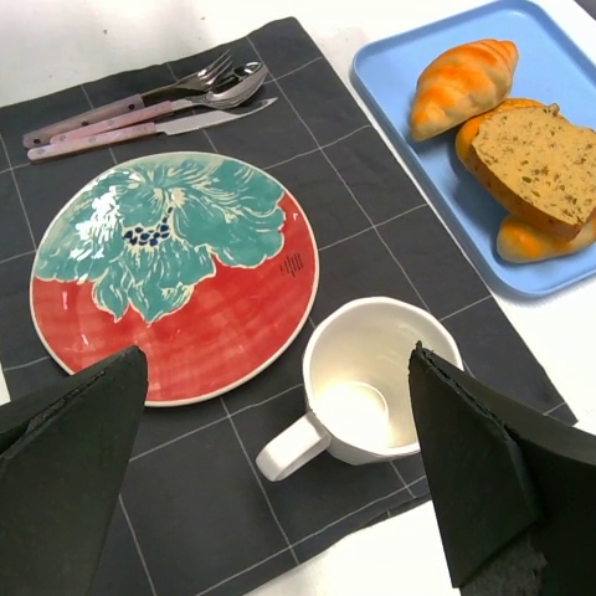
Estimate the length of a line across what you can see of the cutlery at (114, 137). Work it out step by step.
Real span ≈ 22.1 cm
Edge pixels: (27, 154), (264, 108)
Span in pixels = sqrt((264 - 27)^2 + (154 - 108)^2) = 241 px
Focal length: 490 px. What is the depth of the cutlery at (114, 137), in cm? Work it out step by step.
Distance = focal length * real span / span in pixels = 490 * 22.1 / 241 = 44.9 cm
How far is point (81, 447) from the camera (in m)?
0.103
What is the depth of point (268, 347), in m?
0.350
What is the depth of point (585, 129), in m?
0.376
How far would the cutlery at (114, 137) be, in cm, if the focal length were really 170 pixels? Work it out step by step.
Distance = focal length * real span / span in pixels = 170 * 22.1 / 241 = 15.6 cm
